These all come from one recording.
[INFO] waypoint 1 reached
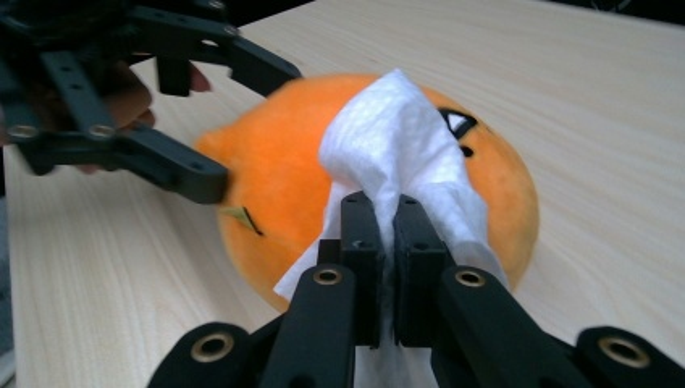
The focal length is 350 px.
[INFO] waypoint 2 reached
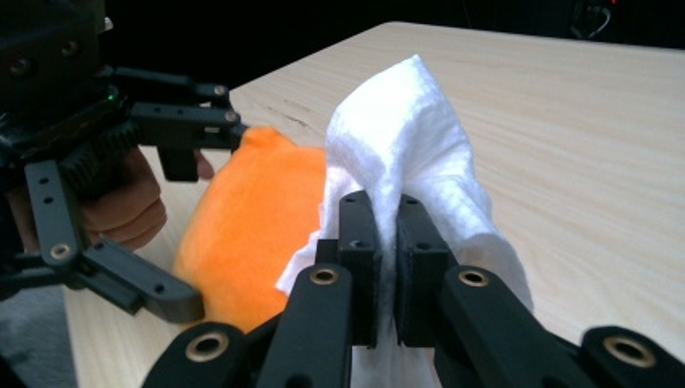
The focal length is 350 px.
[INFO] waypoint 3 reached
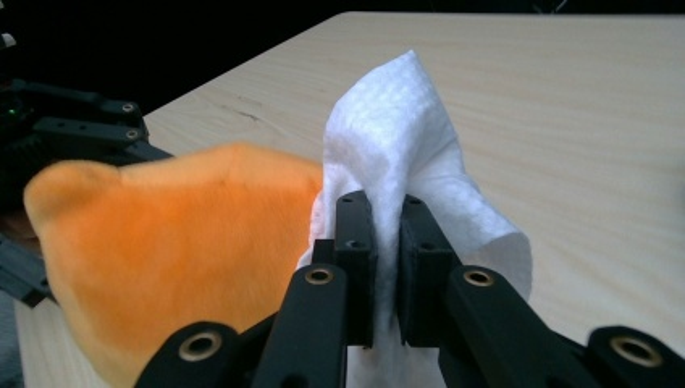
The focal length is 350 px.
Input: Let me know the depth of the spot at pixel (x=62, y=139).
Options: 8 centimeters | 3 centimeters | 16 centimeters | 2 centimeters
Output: 16 centimeters
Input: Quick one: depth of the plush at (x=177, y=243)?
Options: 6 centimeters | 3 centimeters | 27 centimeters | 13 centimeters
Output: 13 centimeters
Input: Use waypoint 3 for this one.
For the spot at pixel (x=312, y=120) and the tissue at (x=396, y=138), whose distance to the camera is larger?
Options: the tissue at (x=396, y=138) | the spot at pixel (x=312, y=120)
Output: the spot at pixel (x=312, y=120)
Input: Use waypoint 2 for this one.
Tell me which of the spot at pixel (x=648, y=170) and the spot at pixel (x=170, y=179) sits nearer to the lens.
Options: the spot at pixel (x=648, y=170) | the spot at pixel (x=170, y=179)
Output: the spot at pixel (x=170, y=179)
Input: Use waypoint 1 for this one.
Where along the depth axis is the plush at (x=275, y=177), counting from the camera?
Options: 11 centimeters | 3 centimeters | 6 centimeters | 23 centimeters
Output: 11 centimeters
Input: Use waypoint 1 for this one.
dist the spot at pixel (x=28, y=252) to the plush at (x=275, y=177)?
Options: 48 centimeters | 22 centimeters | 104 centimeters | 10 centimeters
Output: 22 centimeters
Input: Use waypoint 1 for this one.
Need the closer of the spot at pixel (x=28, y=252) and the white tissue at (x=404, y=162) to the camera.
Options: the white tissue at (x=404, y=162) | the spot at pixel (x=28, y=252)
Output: the white tissue at (x=404, y=162)
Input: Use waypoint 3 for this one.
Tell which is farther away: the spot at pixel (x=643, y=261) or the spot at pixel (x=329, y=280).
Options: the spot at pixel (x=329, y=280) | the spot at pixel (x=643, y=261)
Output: the spot at pixel (x=643, y=261)
